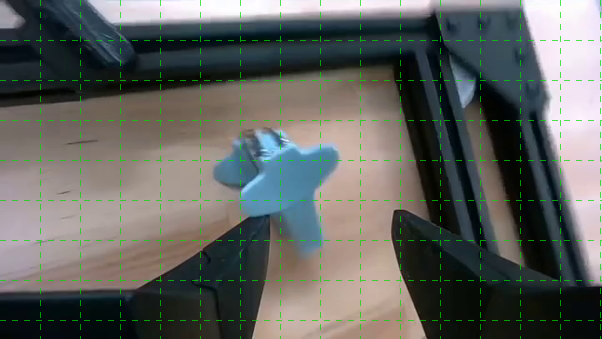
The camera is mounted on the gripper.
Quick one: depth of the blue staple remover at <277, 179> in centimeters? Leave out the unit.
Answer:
11.4
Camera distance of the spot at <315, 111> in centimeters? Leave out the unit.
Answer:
15.1
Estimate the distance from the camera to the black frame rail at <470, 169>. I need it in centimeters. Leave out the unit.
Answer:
14.7
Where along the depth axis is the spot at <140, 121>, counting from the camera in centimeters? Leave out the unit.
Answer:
12.9
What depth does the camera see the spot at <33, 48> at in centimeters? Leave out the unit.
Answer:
10.0
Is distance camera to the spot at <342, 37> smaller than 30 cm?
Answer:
Yes
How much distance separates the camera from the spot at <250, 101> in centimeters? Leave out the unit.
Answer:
14.3
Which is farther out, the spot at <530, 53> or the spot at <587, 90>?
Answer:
spot at <587, 90>
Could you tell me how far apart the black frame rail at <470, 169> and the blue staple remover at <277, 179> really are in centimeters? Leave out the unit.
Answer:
9.6
